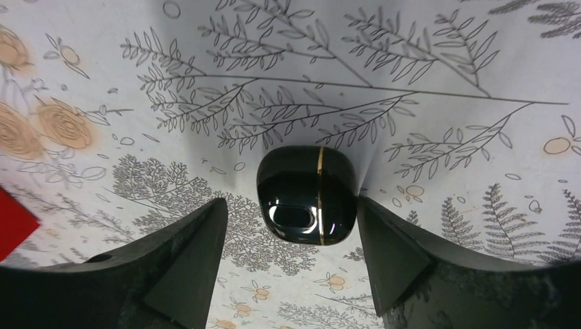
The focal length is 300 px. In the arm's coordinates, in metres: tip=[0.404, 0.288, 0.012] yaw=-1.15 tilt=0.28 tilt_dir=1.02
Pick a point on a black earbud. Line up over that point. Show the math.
Black earbud: pixel (305, 177)
Where the gripper would land: (291, 204)
Offset right in the image ~ 0.007 m
Offset up in the image ~ 0.026 m
Image right, in the arm's axes = (cos(yaw), sin(yaw)) = (cos(-1.15), sin(-1.15)) = (0.408, -0.913)
Image up, in the arm's axes = (-sin(yaw), cos(yaw)) = (0.913, 0.408)
Move = offset right * image right + offset up * image up = 0.007 * (0.408, -0.913) + 0.026 * (0.913, 0.408) = (0.027, 0.004) m
New position = tip + move = (0.404, 0.288) + (0.027, 0.004) = (0.431, 0.292) m
Distance to move = sqrt(0.027**2 + 0.004**2) = 0.027 m
Lined up before moving (within 0.02 m)? 0.027 >= 0.02, so no
